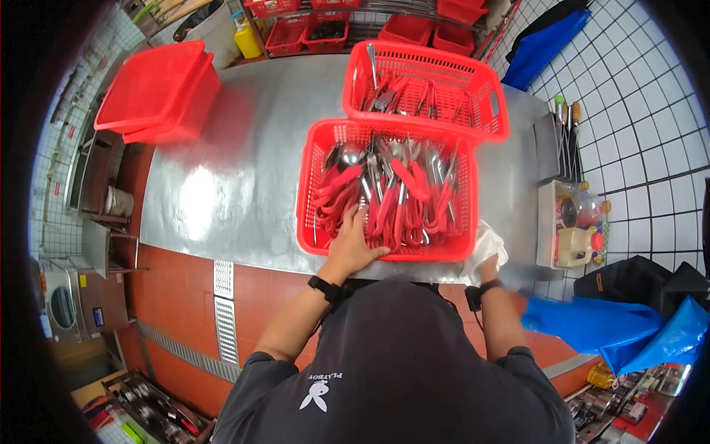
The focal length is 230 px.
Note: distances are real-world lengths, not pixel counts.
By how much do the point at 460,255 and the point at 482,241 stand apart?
0.315 ft

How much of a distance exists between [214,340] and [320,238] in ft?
5.58

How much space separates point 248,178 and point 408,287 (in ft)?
1.90

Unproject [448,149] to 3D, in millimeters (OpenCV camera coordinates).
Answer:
(204, -223, 582)

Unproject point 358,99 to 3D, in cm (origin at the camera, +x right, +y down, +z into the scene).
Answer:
(-4.9, -38.8, 59.9)

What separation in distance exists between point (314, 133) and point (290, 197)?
21.6cm

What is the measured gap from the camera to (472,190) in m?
0.54

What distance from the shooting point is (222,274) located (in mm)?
1420

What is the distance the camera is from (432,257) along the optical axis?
0.53 metres

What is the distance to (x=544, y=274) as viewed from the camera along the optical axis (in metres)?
0.69

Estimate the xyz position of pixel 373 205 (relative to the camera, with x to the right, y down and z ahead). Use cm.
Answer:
(-0.3, -5.5, 52.4)

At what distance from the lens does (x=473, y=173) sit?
0.54 meters

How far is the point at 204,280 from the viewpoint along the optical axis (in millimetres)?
1381

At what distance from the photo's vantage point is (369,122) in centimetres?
53.1

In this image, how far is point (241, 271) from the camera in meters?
1.42

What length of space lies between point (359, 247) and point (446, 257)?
216 millimetres

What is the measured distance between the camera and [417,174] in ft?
1.59

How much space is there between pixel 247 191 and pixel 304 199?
0.27 meters
